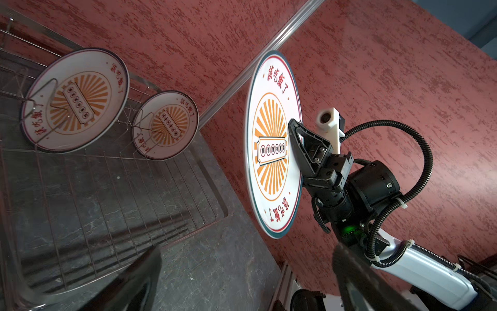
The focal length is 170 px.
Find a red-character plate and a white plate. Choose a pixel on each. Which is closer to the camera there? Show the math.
Red-character plate: pixel (273, 103), depth ≈ 19.5 cm
White plate: pixel (166, 118), depth ≈ 45.4 cm
Depths: 19.5 < 45.4
Closer: red-character plate
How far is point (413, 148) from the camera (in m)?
0.595
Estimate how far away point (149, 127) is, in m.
0.454
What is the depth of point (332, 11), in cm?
72.2
